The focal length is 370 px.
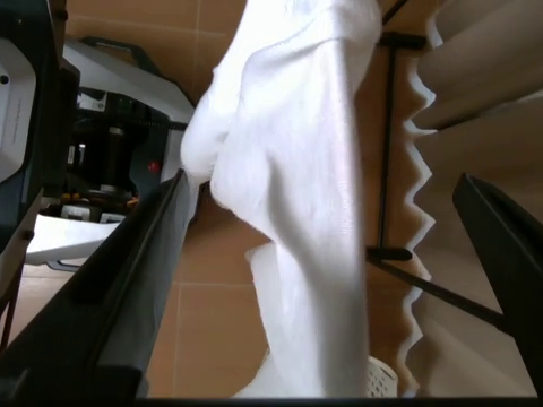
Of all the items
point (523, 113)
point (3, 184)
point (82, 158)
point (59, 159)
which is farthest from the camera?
point (82, 158)

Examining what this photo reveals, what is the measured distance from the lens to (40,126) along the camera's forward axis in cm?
36.9

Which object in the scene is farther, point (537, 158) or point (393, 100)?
point (393, 100)

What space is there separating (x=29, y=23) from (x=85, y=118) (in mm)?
653

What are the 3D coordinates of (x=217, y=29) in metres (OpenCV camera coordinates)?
(-0.166, -0.549, 1.161)

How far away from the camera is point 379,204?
1.24 meters

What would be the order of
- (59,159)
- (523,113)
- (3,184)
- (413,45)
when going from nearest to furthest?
(3,184), (59,159), (523,113), (413,45)

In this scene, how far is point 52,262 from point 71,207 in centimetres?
14.6

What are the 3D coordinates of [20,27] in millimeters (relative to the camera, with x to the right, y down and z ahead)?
(-233, -164, 353)

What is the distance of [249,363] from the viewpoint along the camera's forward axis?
1213 mm

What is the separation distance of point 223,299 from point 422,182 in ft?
2.56

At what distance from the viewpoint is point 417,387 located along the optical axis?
46.27 inches

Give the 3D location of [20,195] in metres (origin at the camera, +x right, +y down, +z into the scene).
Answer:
(-0.238, -0.008, 0.363)

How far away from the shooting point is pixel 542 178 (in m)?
0.71

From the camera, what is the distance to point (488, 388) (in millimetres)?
817

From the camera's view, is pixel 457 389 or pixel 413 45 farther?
pixel 413 45

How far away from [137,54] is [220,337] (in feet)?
2.85

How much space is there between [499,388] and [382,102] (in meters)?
0.90

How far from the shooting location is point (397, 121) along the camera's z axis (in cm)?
123.5

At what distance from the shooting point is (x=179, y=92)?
935 millimetres

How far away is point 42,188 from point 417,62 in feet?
3.82

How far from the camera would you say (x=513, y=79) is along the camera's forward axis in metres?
0.79
